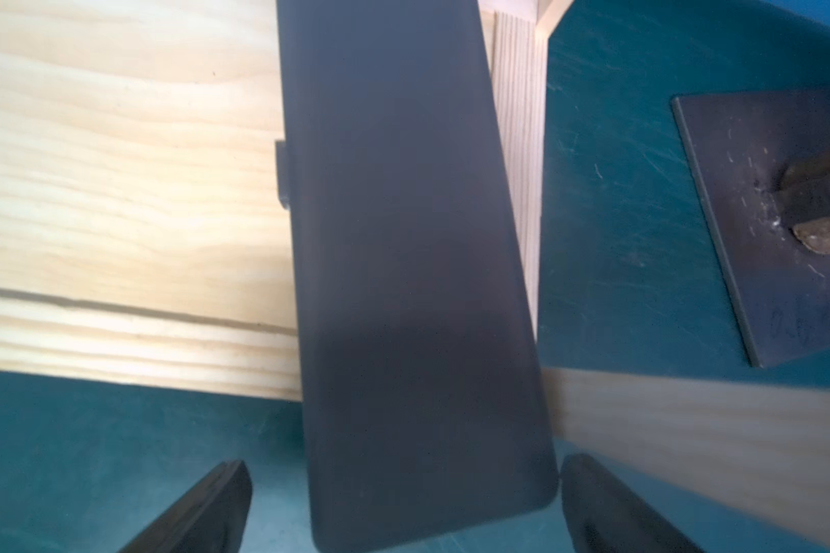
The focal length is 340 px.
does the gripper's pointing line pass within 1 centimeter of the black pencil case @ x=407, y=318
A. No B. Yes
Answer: A
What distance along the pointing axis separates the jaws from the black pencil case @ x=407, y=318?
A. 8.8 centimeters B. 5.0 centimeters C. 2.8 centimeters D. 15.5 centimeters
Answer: C
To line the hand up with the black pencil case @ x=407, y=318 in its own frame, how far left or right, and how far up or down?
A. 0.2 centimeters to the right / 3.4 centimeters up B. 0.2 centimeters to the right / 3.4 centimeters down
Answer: A
